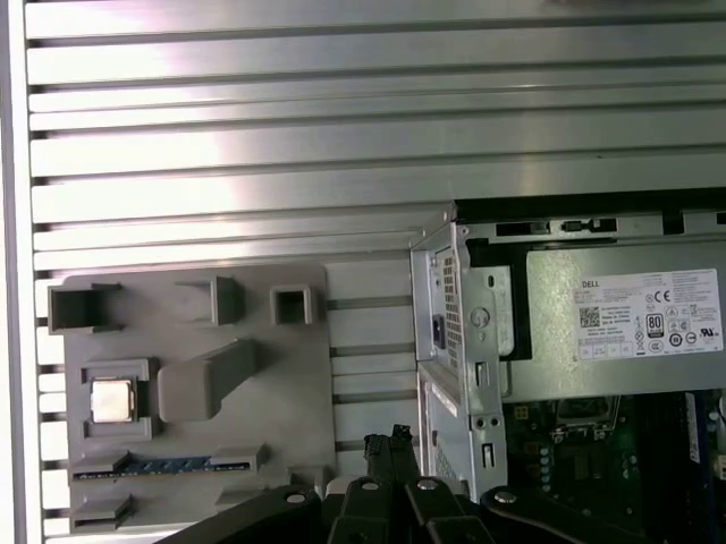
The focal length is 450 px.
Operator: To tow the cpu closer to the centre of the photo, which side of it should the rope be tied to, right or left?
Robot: Right.
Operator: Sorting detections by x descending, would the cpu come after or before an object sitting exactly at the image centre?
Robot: After.
